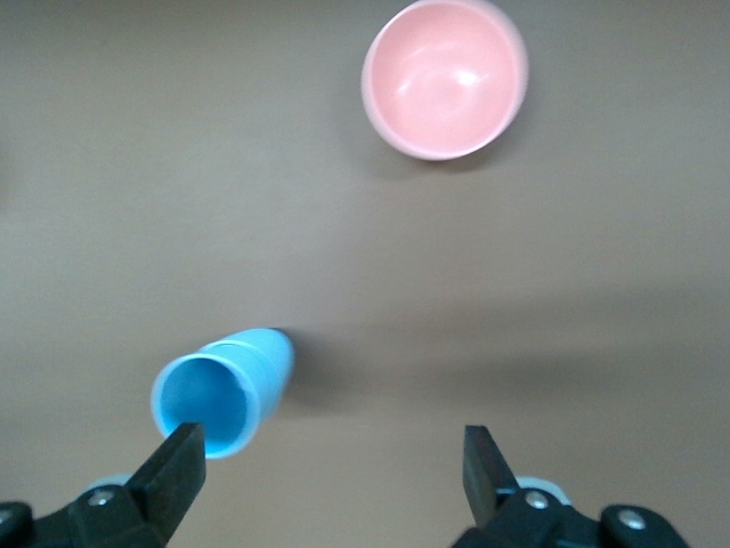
How far is it from the surface at x=78, y=501 over to the surface at x=15, y=228 (cm)?
51.6 centimeters
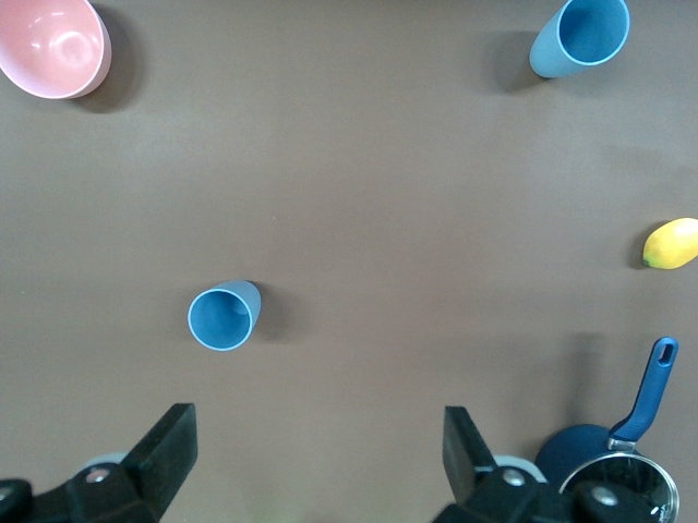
How far is it from the surface at x=251, y=441 over to the surface at x=121, y=313 (cm)?
27.9 centimeters
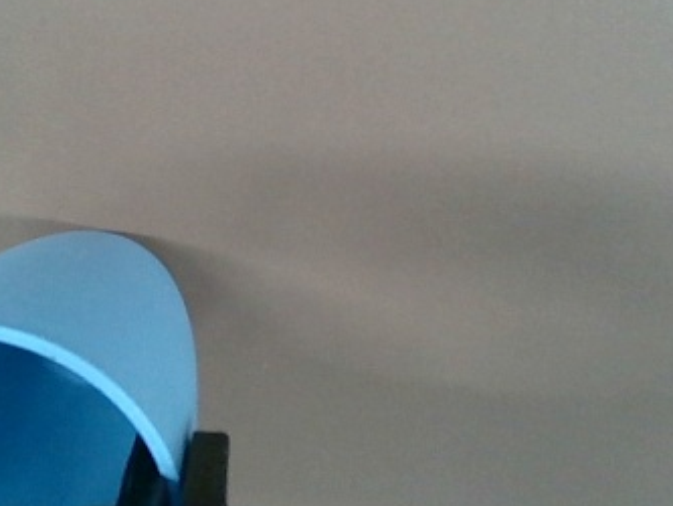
How far is it from the surface at x=524, y=221 over to the surface at x=663, y=460 (cm)?
9.6 centimeters
